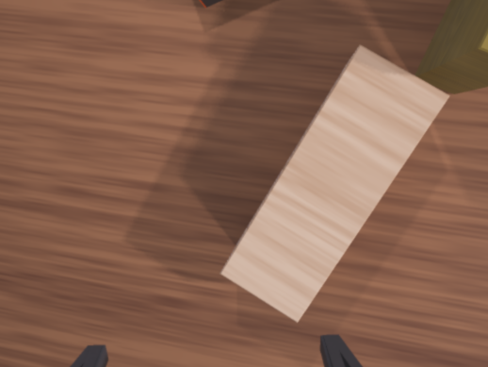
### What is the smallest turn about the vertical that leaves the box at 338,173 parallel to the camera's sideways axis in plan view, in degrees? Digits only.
59

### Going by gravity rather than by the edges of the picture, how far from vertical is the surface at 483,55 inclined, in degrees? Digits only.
1

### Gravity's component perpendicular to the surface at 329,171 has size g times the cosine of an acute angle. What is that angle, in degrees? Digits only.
0

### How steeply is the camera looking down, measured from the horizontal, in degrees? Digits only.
79

